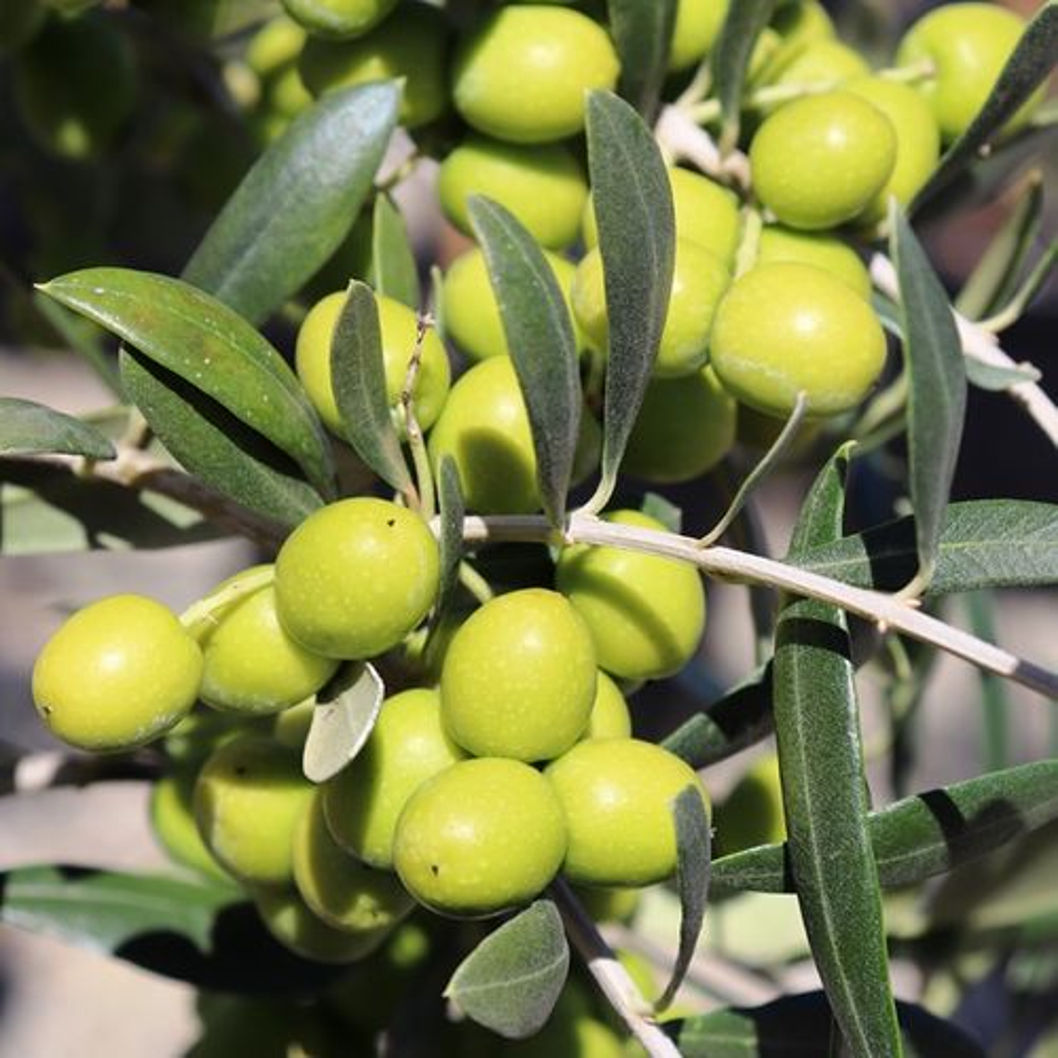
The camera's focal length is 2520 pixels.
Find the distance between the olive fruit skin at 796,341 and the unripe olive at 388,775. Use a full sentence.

The estimated distance from the unripe olive at 388,775 to the olive fruit skin at 796,341 is 2.9 in.

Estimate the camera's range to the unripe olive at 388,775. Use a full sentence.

The unripe olive at 388,775 lies at roughly 12.5 in from the camera.

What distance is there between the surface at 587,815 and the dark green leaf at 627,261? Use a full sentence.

The straight-line distance between the surface at 587,815 and the dark green leaf at 627,261 is 2.7 in.

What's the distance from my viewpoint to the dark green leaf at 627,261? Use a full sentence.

From where the picture was taken, the dark green leaf at 627,261 is about 12.0 in away.

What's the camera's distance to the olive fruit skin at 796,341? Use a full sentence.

Measured from the camera, the olive fruit skin at 796,341 is 12.4 in away.

